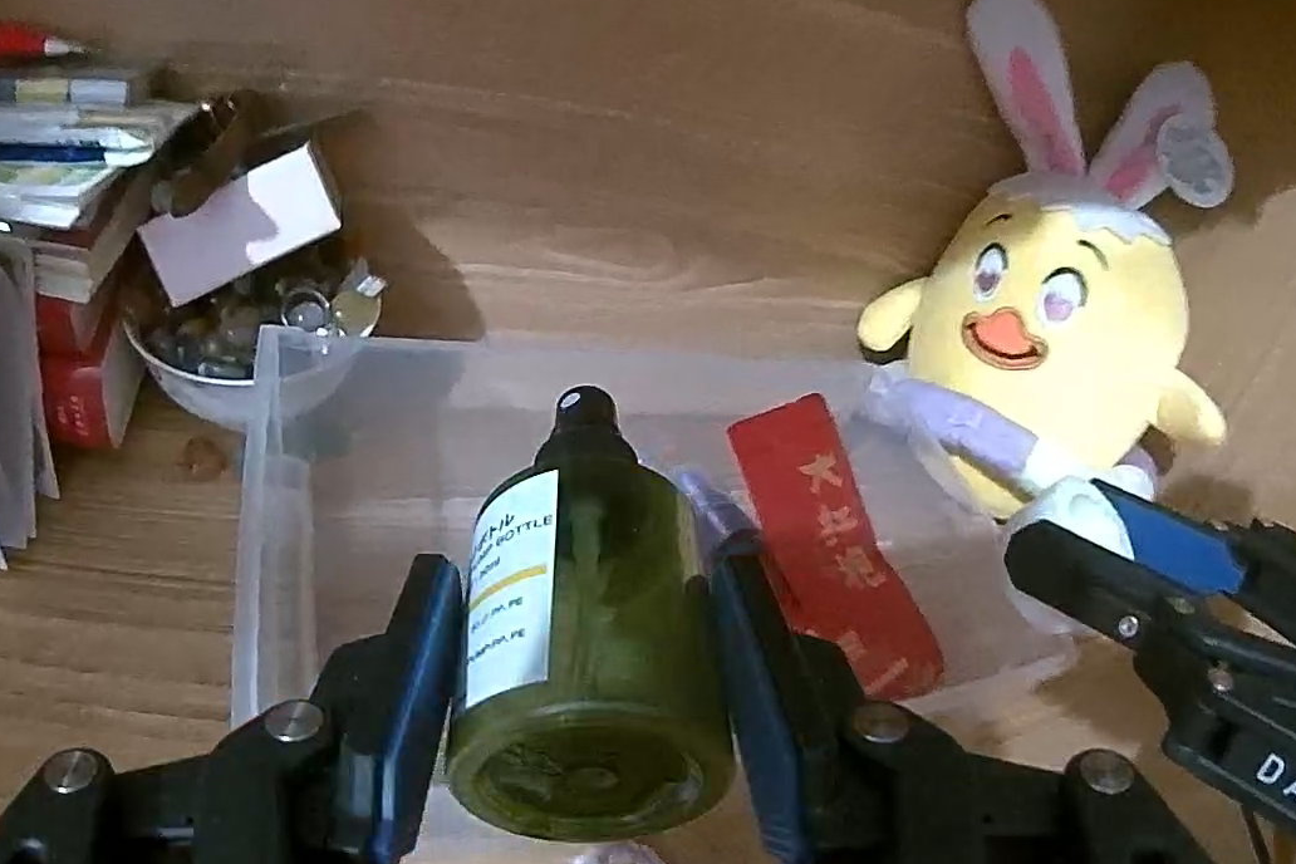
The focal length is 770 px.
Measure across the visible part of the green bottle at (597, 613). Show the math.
Physical size ≈ 3.4 cm
Edge pixels: (467, 635), (705, 595)
Size in the image = √((705 − 467)² + (635 − 595)²) = 241 px
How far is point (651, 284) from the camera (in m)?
0.403
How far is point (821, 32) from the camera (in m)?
0.330
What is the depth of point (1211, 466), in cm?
32.2
